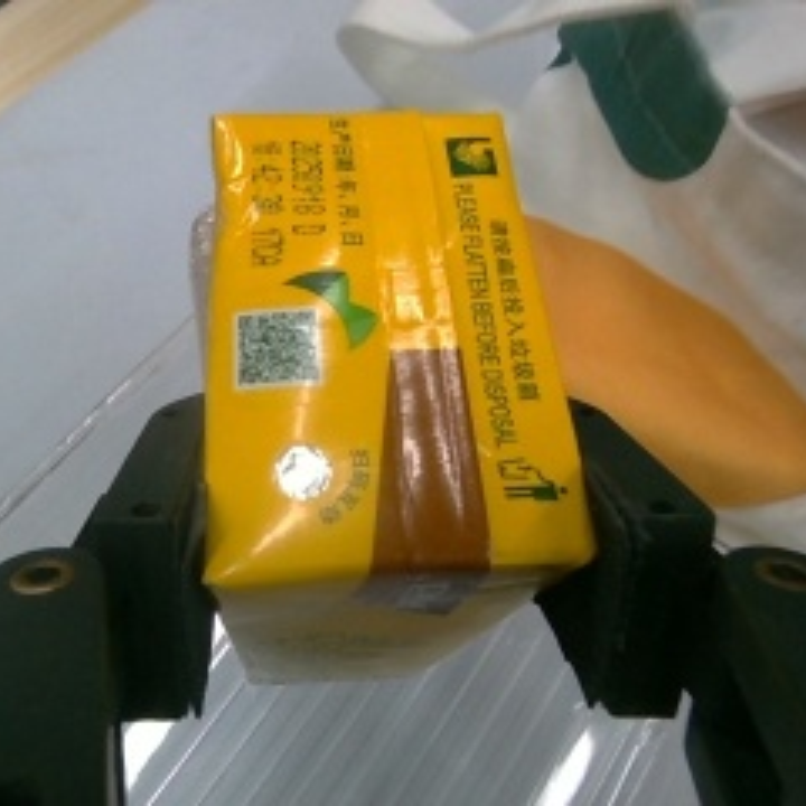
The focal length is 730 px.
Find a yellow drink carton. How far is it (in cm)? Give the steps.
Position in the image: (397, 515)
Opposite edges: (206, 397), (562, 397)
Span in the image = 562 − 206 = 356 px
Physical span ≈ 3.9 cm
Depth = focal length × physical span ÷ span in the image = 730 × 3.9 ÷ 356 = 8.0 cm
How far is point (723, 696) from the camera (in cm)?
6.7
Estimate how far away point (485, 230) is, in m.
0.086
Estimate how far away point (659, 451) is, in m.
0.197
